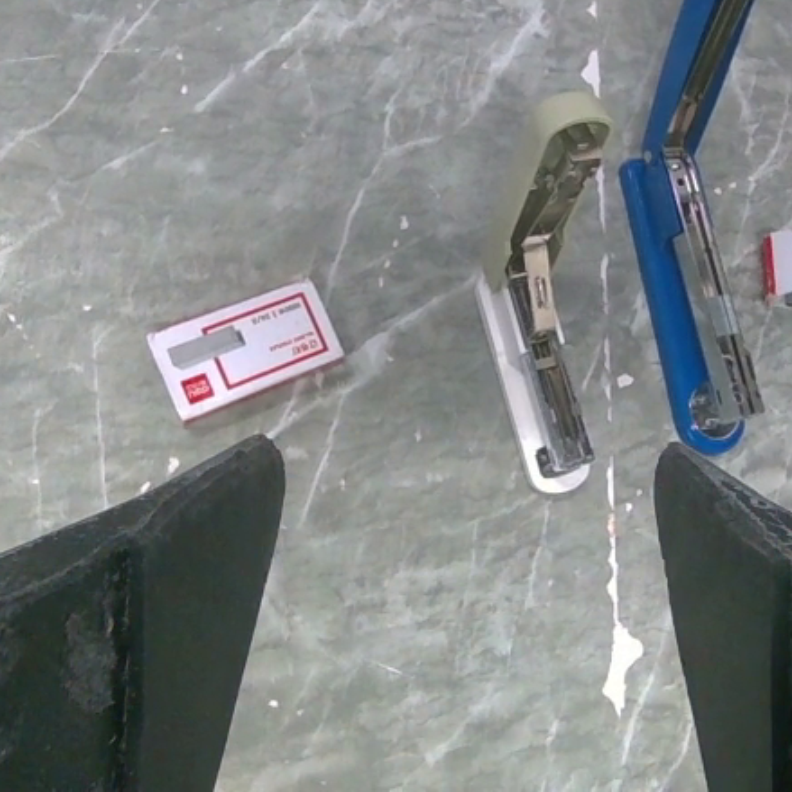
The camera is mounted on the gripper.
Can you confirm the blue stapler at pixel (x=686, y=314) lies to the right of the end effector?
Yes
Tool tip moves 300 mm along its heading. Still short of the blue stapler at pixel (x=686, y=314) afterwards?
No
